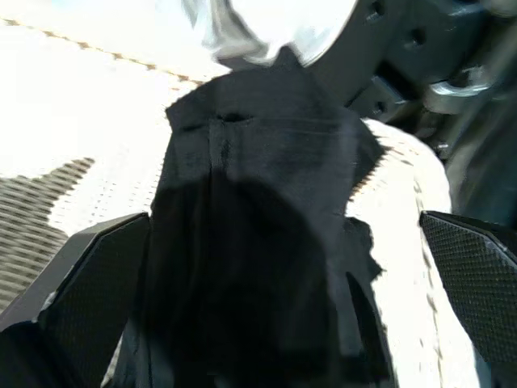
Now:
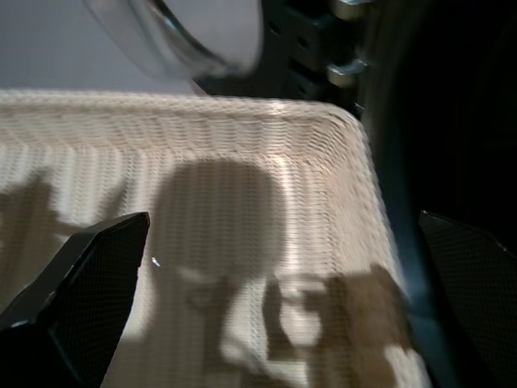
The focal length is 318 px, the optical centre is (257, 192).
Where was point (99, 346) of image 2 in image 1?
on the gripper
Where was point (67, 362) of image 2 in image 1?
on the gripper
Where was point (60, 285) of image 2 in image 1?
on the gripper
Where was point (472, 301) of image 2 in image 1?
on the gripper
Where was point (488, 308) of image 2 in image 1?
on the gripper
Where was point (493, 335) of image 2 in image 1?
on the gripper
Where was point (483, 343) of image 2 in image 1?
on the gripper
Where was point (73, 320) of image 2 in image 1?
on the gripper
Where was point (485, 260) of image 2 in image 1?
on the gripper
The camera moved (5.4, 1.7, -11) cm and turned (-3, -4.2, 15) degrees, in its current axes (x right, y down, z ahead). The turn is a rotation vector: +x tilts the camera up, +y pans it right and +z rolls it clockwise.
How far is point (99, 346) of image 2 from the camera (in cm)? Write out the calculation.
Match in image 1: it moves with the camera, so can't triangulate
Depth by eye ≈ 7.6 cm
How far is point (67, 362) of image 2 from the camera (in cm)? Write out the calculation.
Match in image 1: it moves with the camera, so can't triangulate
Depth by eye ≈ 6.3 cm
